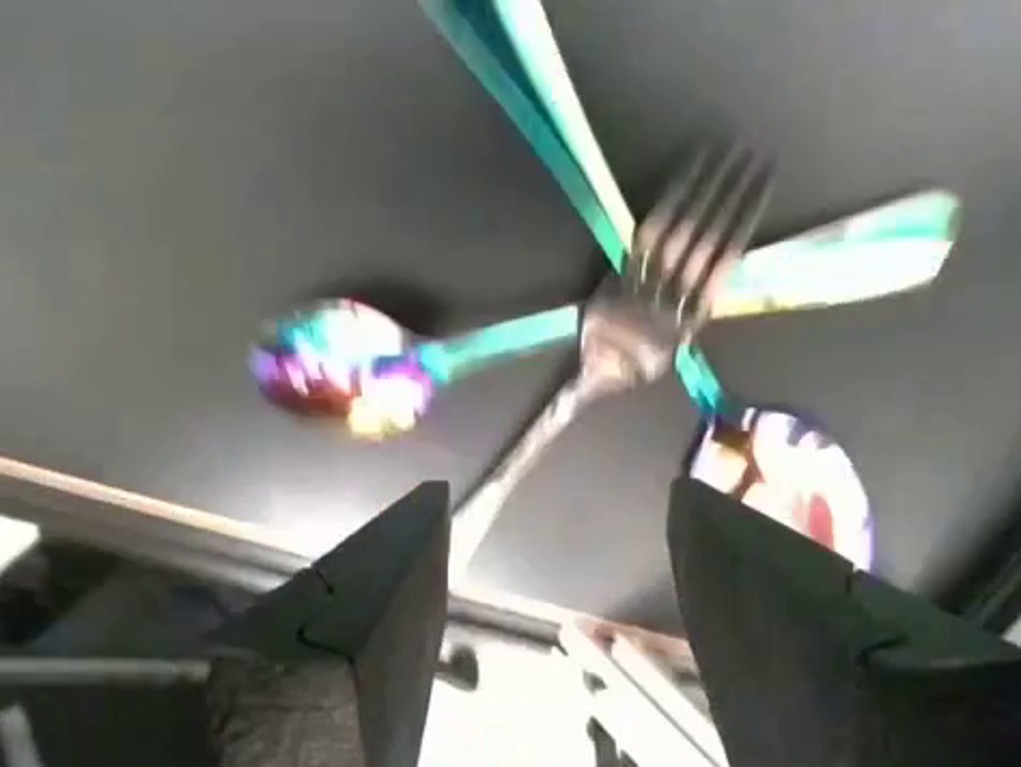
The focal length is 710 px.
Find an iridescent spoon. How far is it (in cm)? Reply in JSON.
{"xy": [767, 455], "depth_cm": 18.7}
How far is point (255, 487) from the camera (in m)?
0.219
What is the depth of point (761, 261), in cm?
17.0
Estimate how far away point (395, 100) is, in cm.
16.1
